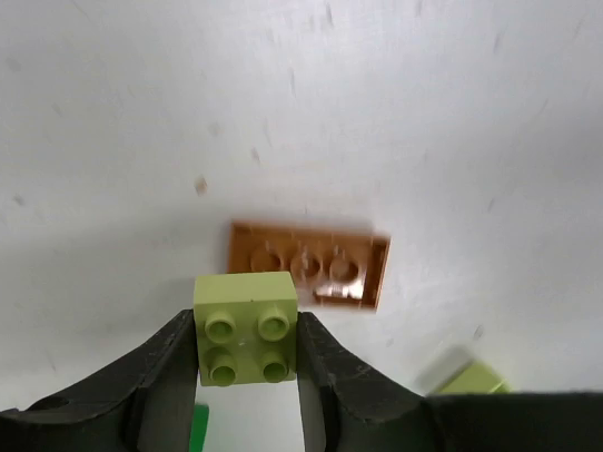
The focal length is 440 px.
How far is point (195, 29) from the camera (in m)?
0.157
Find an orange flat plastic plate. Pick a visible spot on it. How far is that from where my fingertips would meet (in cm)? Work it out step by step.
Where the fingertips would meet: pixel (246, 320), depth ≈ 14.9 cm
Orange flat plastic plate: pixel (310, 265), depth ≈ 17.7 cm
Ahead = object depth - fingertip depth = 17.7 - 14.9 = 2.8 cm
Right of the fingertips ≈ 2.5 cm
Down from the fingertips ≈ -1.9 cm
Distance = √(ahead² + right² + down²) = √(2.8² + 2.5² + (-1.9)²) = 4.2 cm
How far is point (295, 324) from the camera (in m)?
0.137
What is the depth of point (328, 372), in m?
0.090
